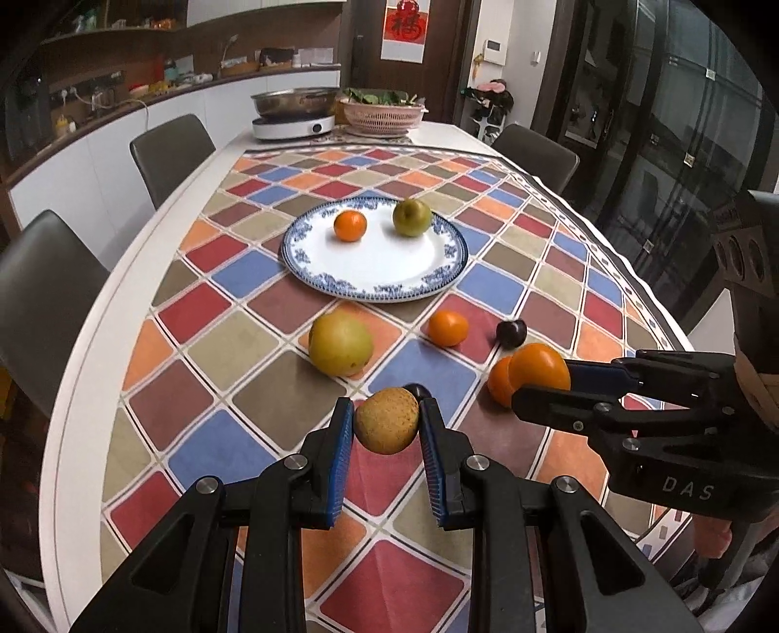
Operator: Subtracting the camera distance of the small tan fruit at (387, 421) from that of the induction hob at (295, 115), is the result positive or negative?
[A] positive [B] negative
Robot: A
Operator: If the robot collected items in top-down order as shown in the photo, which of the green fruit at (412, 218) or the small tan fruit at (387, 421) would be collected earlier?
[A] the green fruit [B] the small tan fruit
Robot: A
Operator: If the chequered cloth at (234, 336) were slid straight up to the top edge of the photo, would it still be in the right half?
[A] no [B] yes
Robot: A
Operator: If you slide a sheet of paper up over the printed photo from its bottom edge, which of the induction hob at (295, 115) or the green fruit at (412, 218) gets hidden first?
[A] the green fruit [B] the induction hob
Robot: A
